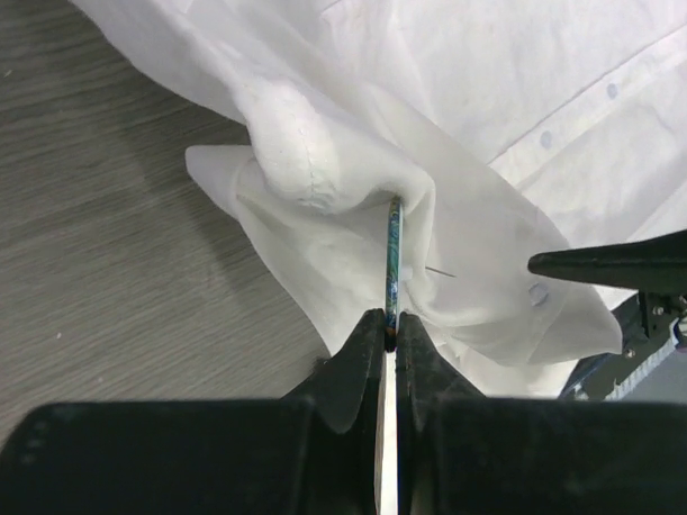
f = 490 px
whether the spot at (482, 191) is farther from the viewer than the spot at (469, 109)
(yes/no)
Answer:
No
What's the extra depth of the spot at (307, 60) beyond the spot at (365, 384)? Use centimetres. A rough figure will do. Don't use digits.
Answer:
Ten centimetres
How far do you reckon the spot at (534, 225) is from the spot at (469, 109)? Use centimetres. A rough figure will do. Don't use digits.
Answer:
Fourteen centimetres
